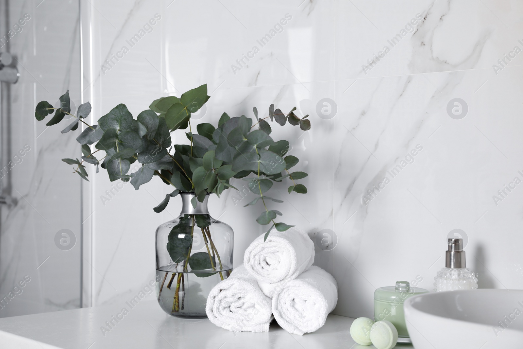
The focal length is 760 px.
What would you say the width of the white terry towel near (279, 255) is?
I'd say 0.09 m.
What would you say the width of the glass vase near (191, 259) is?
I'd say 0.15 m.
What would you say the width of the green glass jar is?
I'd say 0.10 m.
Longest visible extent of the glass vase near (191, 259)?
Roughly 0.24 m.
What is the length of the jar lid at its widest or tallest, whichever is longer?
My estimate is 0.09 m.
